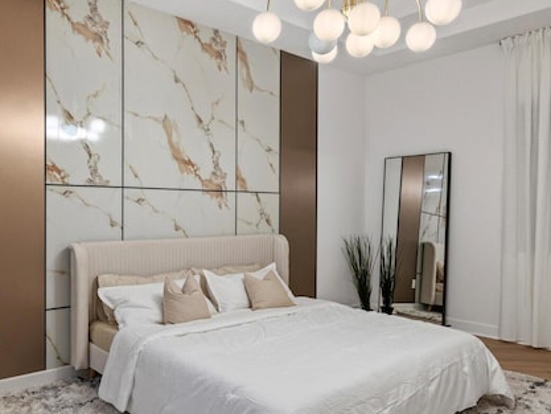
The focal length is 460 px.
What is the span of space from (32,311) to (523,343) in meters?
4.16

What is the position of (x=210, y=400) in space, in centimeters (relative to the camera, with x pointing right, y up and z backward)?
(-29, -86, -204)

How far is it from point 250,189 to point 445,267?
2.20 meters

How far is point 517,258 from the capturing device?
14.7 feet

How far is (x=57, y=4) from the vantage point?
312 centimetres

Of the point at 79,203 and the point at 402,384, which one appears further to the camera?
the point at 79,203

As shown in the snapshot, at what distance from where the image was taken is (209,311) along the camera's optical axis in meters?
3.18

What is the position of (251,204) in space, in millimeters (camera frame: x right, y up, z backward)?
(-238, 24, -4439)

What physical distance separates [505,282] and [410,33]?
3.07 meters

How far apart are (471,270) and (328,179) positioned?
5.57ft

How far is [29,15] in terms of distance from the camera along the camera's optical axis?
2991 millimetres

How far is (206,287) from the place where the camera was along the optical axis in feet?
11.5

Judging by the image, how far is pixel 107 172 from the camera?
3.38 meters

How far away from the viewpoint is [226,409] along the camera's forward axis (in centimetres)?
196

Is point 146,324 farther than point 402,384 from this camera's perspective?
Yes

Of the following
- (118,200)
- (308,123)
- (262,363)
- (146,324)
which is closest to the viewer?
(262,363)

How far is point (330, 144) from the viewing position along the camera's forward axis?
5.28 m

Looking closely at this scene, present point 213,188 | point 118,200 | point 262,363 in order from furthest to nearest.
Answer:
1. point 213,188
2. point 118,200
3. point 262,363

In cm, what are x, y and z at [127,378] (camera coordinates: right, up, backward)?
(-83, -97, -252)

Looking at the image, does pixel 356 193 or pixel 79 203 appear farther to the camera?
pixel 356 193

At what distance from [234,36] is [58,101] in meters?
1.82

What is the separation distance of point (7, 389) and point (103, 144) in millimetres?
1800

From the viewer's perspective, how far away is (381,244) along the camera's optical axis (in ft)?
17.7
